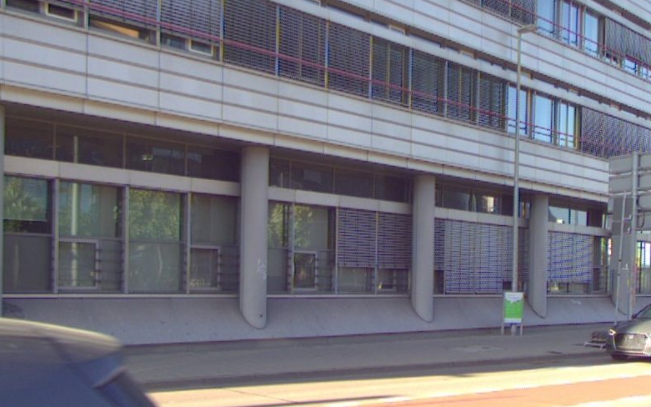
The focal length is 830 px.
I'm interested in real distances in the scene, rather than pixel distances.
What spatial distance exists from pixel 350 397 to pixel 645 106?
23410 millimetres

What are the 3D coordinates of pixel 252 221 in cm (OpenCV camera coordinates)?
(-160, 41, 1842)

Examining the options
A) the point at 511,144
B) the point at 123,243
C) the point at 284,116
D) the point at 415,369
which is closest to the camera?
the point at 415,369

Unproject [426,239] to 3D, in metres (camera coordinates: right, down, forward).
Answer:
(2.77, 0.96, 22.54)

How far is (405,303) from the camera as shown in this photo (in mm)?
22296

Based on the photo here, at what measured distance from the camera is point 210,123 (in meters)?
17.2

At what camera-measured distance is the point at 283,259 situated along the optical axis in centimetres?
2005

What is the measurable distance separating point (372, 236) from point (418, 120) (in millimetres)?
3138

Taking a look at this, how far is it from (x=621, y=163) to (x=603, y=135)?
457 cm

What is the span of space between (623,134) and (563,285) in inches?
225

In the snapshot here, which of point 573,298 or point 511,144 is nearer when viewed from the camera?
point 511,144

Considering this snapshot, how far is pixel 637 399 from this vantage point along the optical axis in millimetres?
11533

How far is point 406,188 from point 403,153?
2.02 metres

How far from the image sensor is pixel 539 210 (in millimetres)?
26820

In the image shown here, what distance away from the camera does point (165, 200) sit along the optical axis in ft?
59.3

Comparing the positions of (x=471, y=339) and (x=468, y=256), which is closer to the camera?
(x=471, y=339)

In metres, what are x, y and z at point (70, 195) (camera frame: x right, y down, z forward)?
(-5.02, -0.13, 16.58)

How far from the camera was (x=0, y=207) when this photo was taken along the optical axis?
14575mm

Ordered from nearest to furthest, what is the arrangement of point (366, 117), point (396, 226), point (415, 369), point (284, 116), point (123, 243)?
1. point (415, 369)
2. point (123, 243)
3. point (284, 116)
4. point (366, 117)
5. point (396, 226)

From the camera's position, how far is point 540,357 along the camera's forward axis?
18789 mm

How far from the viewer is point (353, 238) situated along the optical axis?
70.2 ft

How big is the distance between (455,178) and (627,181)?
5055mm
